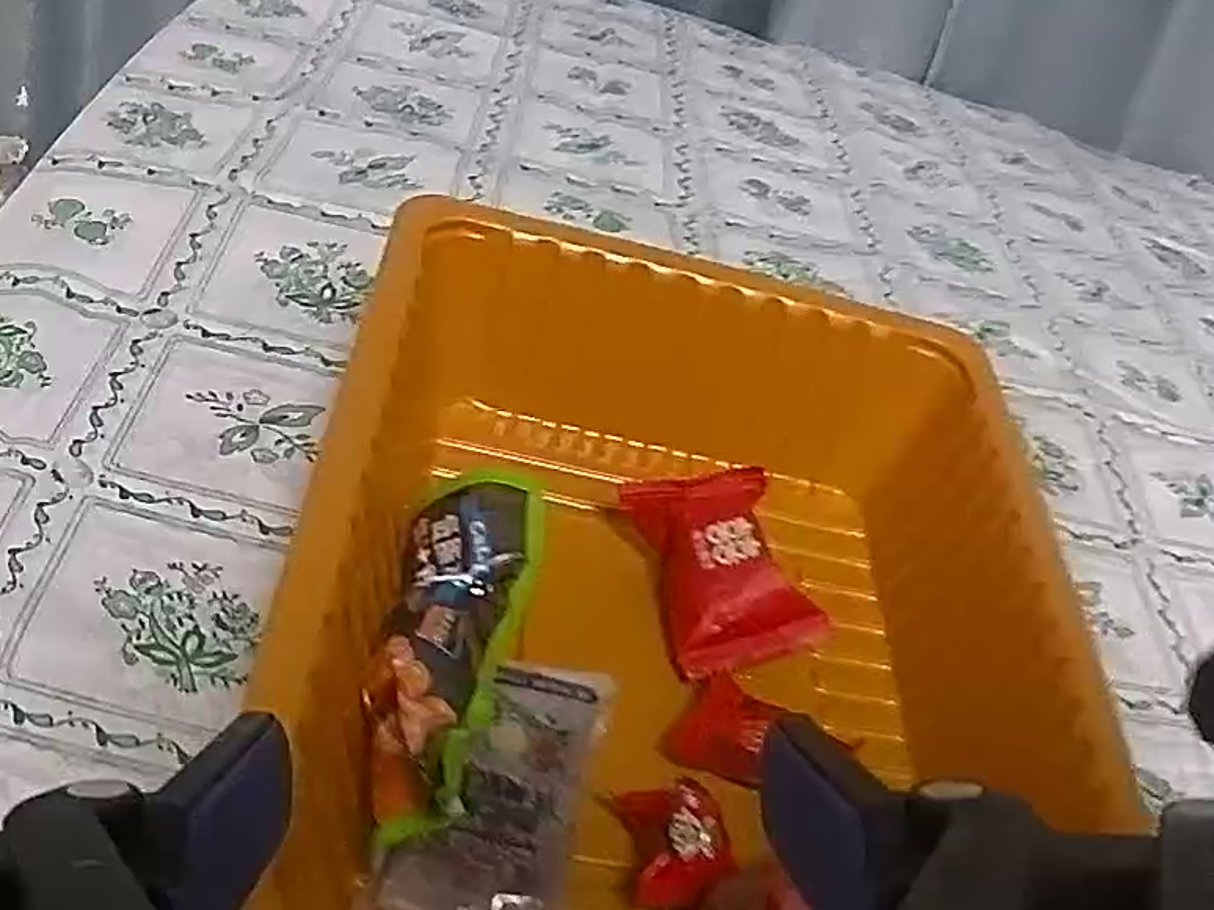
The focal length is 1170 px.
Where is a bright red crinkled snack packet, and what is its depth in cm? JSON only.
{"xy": [737, 609], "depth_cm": 34.3}
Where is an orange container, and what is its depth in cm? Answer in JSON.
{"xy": [581, 361], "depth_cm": 40.9}
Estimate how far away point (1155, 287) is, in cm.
64.9
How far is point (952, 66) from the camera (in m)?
0.850
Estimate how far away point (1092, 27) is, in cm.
85.1
